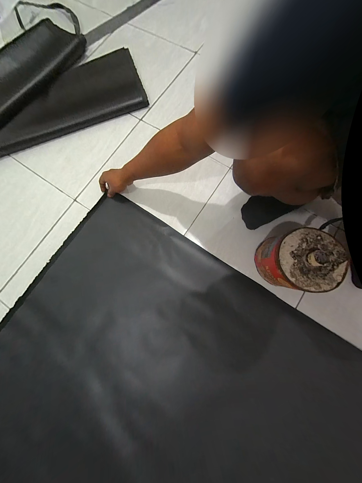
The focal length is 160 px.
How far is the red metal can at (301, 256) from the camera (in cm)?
42.2
